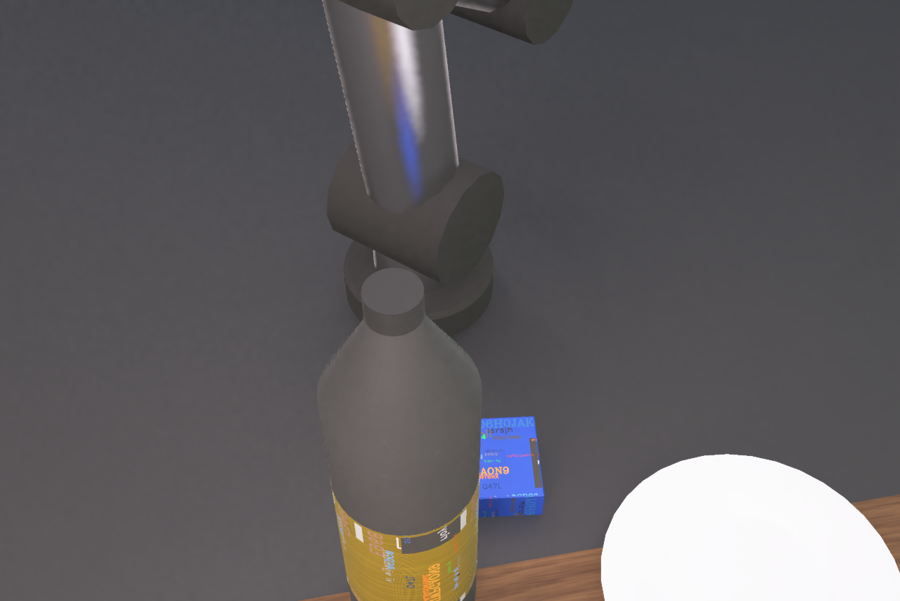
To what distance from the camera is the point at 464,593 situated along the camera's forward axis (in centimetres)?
67.4

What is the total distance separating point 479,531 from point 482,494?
1.23 inches

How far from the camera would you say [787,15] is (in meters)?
1.192

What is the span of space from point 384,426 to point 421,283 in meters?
0.076

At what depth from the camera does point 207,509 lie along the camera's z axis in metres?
0.769

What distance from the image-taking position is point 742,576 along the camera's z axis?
726 mm

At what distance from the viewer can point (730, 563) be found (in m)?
0.733

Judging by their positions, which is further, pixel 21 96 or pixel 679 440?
pixel 21 96

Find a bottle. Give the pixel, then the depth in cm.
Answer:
(403, 449), 52.0 cm

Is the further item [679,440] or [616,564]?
[679,440]

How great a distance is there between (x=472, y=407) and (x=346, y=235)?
0.338 meters

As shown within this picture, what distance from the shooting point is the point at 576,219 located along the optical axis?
0.972 meters

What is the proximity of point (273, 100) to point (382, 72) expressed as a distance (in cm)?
44.7

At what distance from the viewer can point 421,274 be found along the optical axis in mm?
847

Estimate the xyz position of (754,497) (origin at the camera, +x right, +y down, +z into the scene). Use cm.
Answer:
(22.4, 14.5, 76.2)

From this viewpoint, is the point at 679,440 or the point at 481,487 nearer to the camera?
the point at 481,487

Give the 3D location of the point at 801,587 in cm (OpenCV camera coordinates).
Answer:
(24.5, 20.0, 72.0)

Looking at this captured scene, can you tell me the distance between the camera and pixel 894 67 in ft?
3.692
